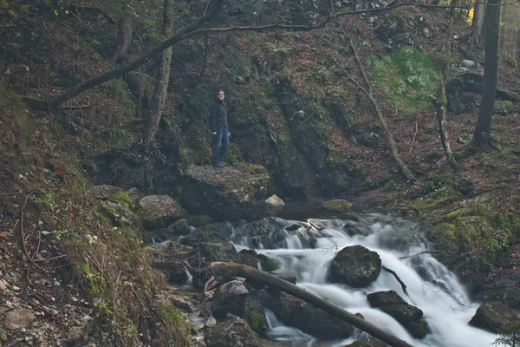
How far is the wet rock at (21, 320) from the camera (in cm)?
417.6
